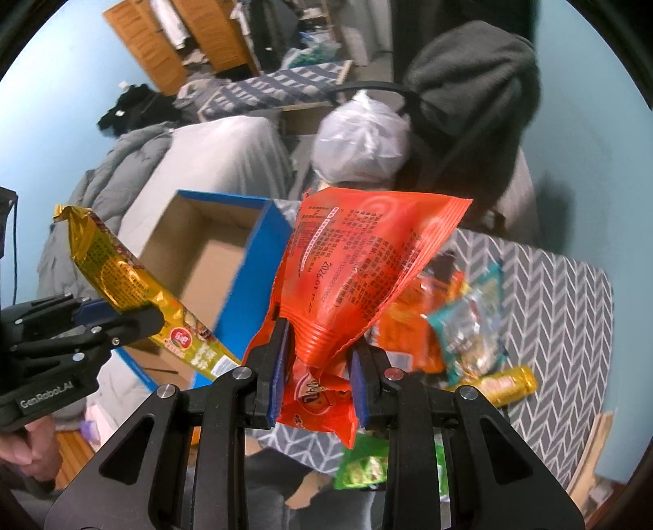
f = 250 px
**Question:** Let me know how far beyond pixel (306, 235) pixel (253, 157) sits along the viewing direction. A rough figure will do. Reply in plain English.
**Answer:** Taking pixel (306, 235) as the reference, pixel (253, 157) is farther away by 91 cm.

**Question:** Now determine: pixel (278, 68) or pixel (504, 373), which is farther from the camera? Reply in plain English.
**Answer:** Out of pixel (278, 68) and pixel (504, 373), the one further from the camera is pixel (278, 68).

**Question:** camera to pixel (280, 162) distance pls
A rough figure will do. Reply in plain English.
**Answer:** In camera coordinates, pixel (280, 162) has a depth of 121 cm.

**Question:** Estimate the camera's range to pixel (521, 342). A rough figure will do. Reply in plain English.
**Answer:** The range from the camera to pixel (521, 342) is 24 cm.

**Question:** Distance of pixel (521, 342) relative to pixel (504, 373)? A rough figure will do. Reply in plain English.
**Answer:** distance from pixel (504, 373) to pixel (521, 342) is roughly 6 cm

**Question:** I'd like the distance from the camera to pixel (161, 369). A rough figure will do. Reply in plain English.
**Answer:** Pixel (161, 369) lies at roughly 33 cm from the camera.

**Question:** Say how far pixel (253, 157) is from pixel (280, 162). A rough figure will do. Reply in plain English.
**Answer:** A straight line from pixel (253, 157) to pixel (280, 162) would be 20 cm long.

